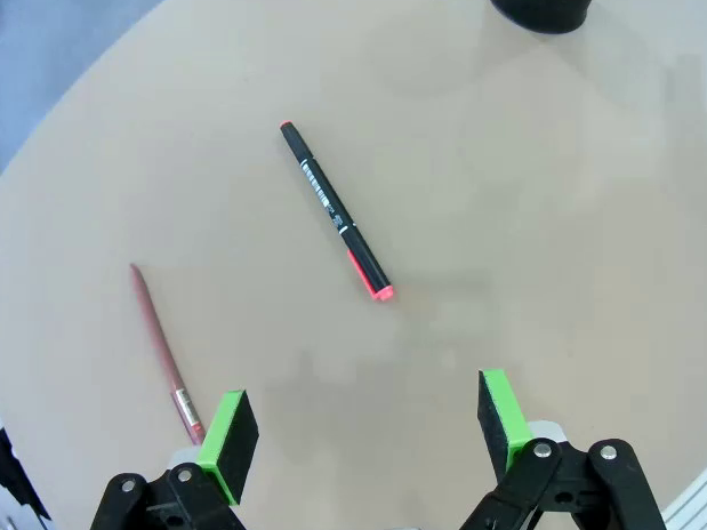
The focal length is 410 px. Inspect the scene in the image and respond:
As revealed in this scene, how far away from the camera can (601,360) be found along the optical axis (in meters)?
0.221

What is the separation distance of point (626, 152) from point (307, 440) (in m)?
0.285

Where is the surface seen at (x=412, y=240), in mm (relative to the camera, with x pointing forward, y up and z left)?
(250, 15, -36)

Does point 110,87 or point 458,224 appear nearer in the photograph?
point 458,224

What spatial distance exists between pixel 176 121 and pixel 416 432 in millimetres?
283

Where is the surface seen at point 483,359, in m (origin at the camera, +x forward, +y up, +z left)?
(0.234, -0.056, -0.077)

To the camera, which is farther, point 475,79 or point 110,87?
point 110,87

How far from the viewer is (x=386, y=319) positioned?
0.811 feet

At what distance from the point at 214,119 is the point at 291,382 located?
19.6cm

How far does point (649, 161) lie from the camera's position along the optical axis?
228 mm

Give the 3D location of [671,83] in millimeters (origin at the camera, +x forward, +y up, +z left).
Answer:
(230, 141, -243)

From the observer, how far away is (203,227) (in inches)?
10.86

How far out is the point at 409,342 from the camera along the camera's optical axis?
0.799 feet

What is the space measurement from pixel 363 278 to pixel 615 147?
191 mm

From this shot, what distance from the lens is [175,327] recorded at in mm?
271

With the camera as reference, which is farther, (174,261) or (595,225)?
(174,261)

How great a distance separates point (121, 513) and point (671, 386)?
0.298 m

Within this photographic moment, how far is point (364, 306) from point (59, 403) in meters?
0.282

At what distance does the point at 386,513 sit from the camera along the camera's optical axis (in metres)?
0.232

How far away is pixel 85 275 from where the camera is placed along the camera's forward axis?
0.291 meters

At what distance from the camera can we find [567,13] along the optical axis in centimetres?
22.8
